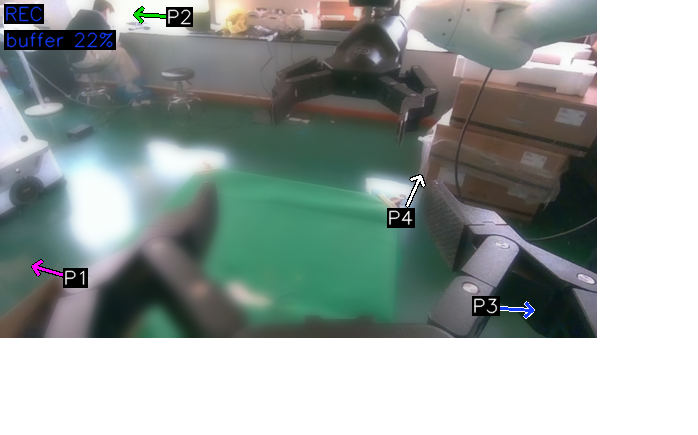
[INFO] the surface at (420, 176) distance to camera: 6.9 feet.
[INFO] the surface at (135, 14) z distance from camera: 10.6 feet.
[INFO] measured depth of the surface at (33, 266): 4.9 feet.
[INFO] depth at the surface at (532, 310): 0.3 feet.
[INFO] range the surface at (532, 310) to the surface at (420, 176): 7.0 feet.
